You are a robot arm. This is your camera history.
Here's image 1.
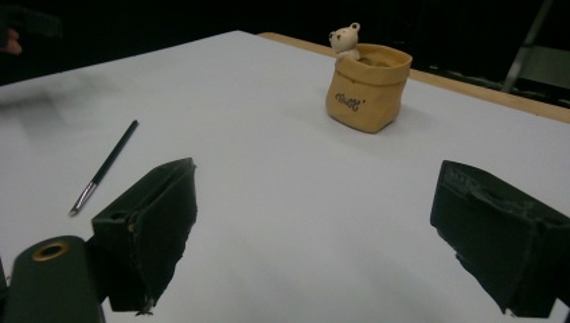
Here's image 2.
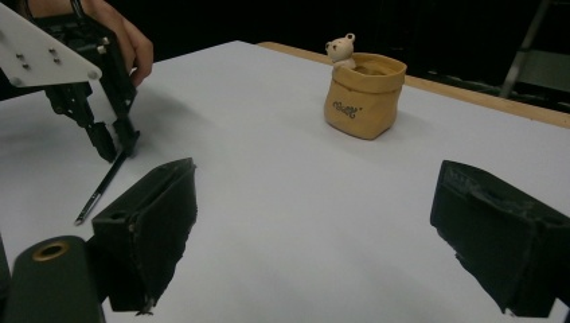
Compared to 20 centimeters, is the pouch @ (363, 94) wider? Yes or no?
no

